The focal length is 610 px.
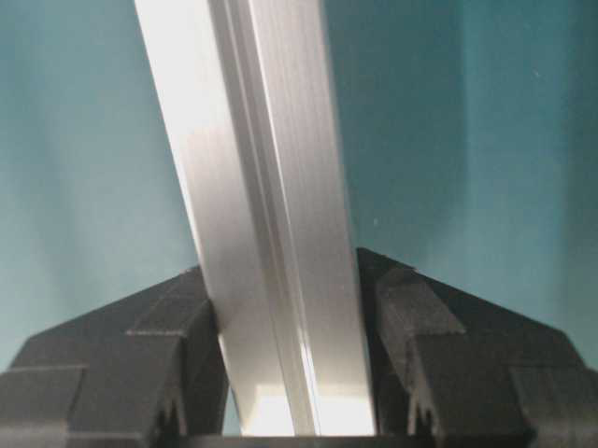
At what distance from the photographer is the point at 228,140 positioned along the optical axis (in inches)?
4.14

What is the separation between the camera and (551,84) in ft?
0.742

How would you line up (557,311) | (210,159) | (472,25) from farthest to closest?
(557,311) > (472,25) > (210,159)

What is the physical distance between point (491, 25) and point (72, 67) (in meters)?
0.154

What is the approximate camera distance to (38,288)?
268 millimetres

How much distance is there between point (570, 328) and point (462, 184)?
0.300 feet

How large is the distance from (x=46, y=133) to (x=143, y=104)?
41 mm

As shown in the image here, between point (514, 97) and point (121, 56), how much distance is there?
147 mm

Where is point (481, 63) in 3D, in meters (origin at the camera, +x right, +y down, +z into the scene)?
(0.069, -0.062, 0.223)

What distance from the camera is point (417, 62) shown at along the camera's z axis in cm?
22.3

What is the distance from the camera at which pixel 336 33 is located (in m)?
0.218

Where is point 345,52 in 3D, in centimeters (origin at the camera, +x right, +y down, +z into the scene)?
(1.8, -6.6, 22.1)

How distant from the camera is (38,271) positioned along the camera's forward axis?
0.867ft

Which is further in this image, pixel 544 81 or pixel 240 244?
pixel 544 81

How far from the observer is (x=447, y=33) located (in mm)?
219

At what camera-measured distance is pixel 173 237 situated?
0.258 meters

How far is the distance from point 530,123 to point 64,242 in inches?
7.69

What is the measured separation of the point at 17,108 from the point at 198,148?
158 millimetres

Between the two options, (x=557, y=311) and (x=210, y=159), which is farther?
(x=557, y=311)

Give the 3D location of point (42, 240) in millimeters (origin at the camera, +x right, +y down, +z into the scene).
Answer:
(-107, 3, 258)

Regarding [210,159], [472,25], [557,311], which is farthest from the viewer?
[557,311]

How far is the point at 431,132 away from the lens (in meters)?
0.235

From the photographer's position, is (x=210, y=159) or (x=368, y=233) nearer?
(x=210, y=159)
